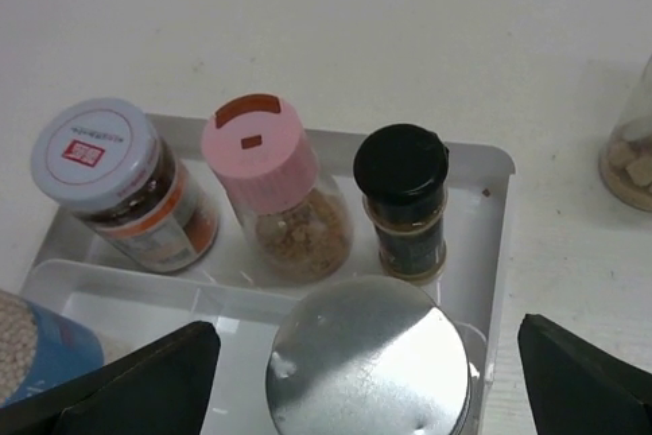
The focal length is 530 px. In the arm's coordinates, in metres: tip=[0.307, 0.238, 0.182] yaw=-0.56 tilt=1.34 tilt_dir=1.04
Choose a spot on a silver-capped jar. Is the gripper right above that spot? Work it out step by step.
Silver-capped jar: at (369, 364)
Where the gripper would land: (367, 330)
Error right in the picture ≈ 0.001 m
Error up in the picture ≈ -0.010 m
Picture right, in the arm's axes = (cos(yaw), sin(yaw)) = (cos(-0.56), sin(-0.56)) = (0.847, -0.531)
Picture up, in the arm's axes = (-sin(yaw), cos(yaw)) = (0.531, 0.847)
Move = error right · picture right + error up · picture up = 0.001 · (0.847, -0.531) + (-0.010) · (0.531, 0.847) = (-0.004, -0.009) m
Goal = tip + move = (0.307, 0.238) + (-0.004, -0.009) = (0.303, 0.229) m
Distance to move = √((-0.004)² + (-0.009)²) = 0.010 m
Lined up (within 0.02 m)? 0.010 < 0.02, so yes
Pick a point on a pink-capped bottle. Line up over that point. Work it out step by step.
Pink-capped bottle: at (288, 204)
Where the gripper would land: (367, 330)
Error right in the picture ≈ -0.048 m
Error up in the picture ≈ 0.089 m
Picture right, in the arm's axes = (cos(yaw), sin(yaw)) = (cos(-0.56), sin(-0.56)) = (0.847, -0.531)
Picture up, in the arm's axes = (-sin(yaw), cos(yaw)) = (0.531, 0.847)
Move = error right · picture right + error up · picture up = -0.048 · (0.847, -0.531) + 0.089 · (0.531, 0.847) = (0.007, 0.101) m
Goal = tip + move = (0.307, 0.238) + (0.007, 0.101) = (0.314, 0.339) m
Distance to move = √(0.007² + 0.101²) = 0.101 m
Lined up to begin with (within 0.02 m)? 0.101 ≥ 0.02, so no
